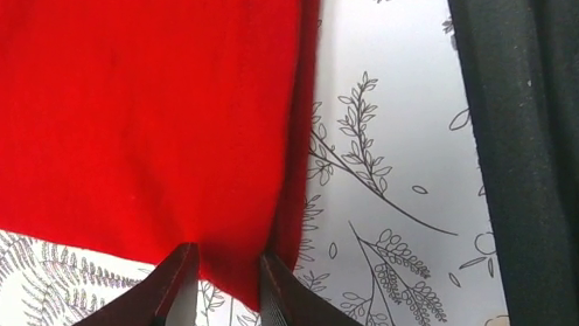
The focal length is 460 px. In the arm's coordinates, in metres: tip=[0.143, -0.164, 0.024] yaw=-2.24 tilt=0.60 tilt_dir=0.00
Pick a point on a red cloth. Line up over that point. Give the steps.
Red cloth: pixel (81, 75)
Where the gripper would land: (232, 245)
Error right in the picture ≈ -0.057 m
Error up in the picture ≈ 0.052 m
Picture right, in the arm's axes = (cos(yaw), sin(yaw)) = (cos(-2.24), sin(-2.24)) = (-0.620, -0.784)
Picture up, in the arm's axes = (-sin(yaw), cos(yaw)) = (0.784, -0.620)
Move = error right * picture right + error up * picture up = -0.057 * (-0.620, -0.784) + 0.052 * (0.784, -0.620) = (0.076, 0.012) m
Goal = tip + move = (0.143, -0.164) + (0.076, 0.012) = (0.219, -0.152) m
Distance to move = sqrt(0.076^2 + 0.012^2) = 0.077 m
Already lined up (within 0.02 m)? 0.077 >= 0.02, so no
